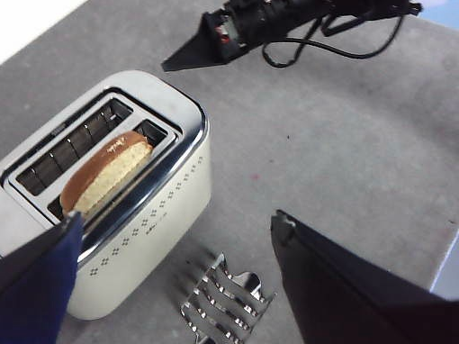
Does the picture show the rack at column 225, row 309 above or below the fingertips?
In the picture, the rack at column 225, row 309 is below the fingertips.
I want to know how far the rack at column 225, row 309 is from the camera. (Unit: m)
Maybe 0.499 meters.
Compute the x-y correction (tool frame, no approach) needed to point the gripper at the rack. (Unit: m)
About 0.058 meters to the right and 0.293 meters down.
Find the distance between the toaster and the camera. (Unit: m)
Around 0.421 meters.
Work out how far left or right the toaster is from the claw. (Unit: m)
Something like 0.033 meters to the left.
